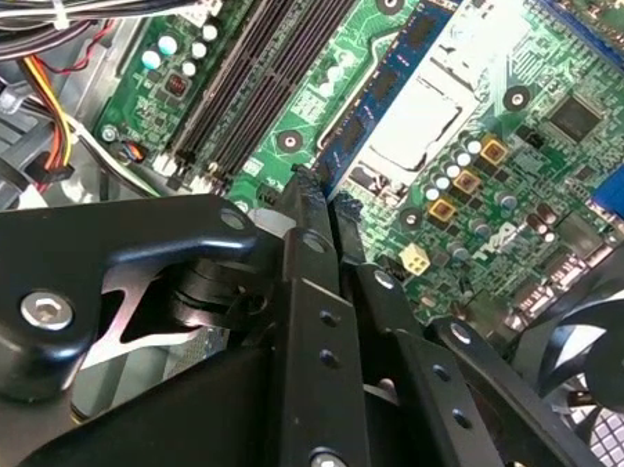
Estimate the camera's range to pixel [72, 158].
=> ~10.4 inches.
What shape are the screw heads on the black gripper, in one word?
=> Round
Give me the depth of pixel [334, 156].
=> ~7.0 inches.
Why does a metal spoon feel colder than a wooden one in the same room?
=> Metal conducts heat away from your hand faster than wood does.
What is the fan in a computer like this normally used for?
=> Cooling the components
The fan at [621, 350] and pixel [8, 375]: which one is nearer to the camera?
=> Pixel [8, 375].
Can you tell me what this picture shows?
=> A black robotic gripper is reaching into an open computer case over a green circuit board with cables and a fan nearby.
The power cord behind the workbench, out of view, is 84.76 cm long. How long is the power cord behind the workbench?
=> 84.76 cm
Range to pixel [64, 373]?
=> ~2.7 inches.
